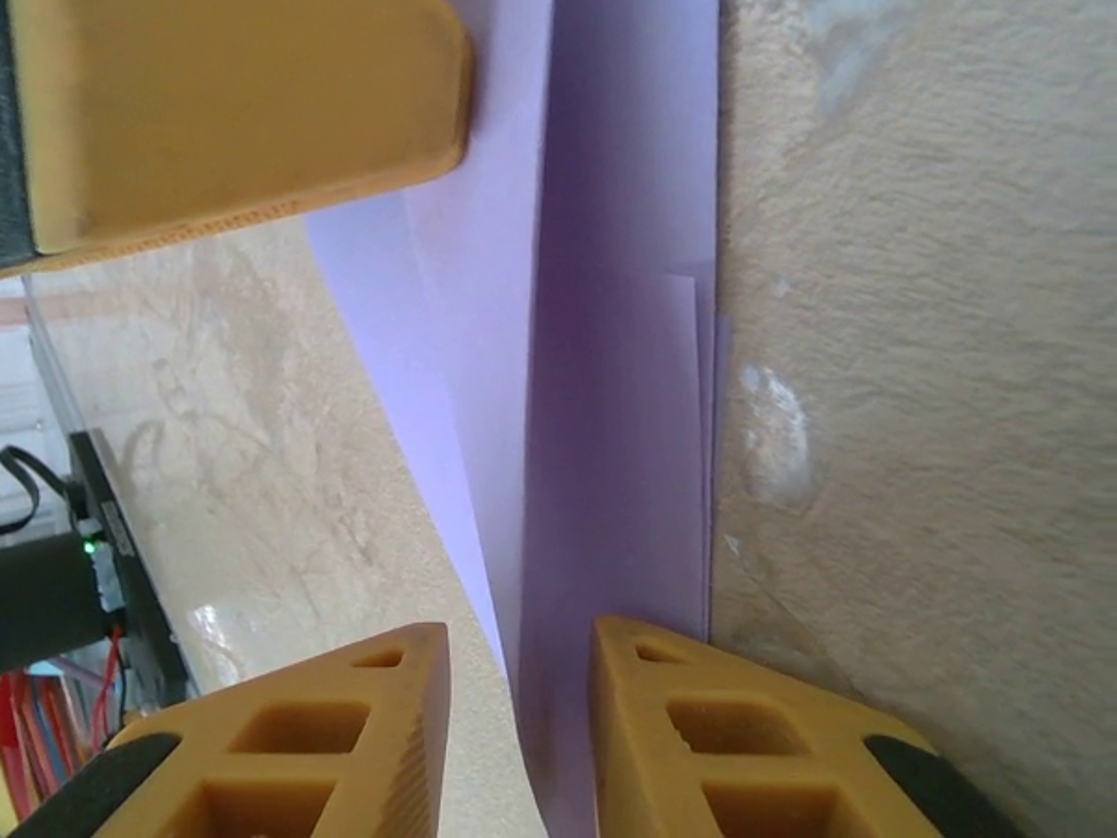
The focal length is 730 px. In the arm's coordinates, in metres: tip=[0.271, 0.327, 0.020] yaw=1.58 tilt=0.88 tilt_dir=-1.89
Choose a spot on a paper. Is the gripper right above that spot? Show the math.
Paper: pixel (528, 294)
Where the gripper would land: (544, 641)
Gap right in the image ≈ -0.003 m
Gap up in the image ≈ 0.045 m
Image right, in the arm's axes = (cos(yaw), sin(yaw)) = (cos(1.58), sin(1.58)) = (-0.009, 1.000)
Image up, in the arm's axes = (-sin(yaw), cos(yaw)) = (-1.000, -0.009)
Move = gap right × image right + gap up × image up = -0.003 × (-0.009, 1.000) + 0.045 × (-1.000, -0.009) = (-0.045, -0.003) m
Target = tip + move = (0.271, 0.327) + (-0.045, -0.003) = (0.226, 0.324) m
Length of the move = √((-0.045)² + (-0.003)²) = 0.045 m
Lined up (within 0.02 m)? 0.045 ≥ 0.02, so no
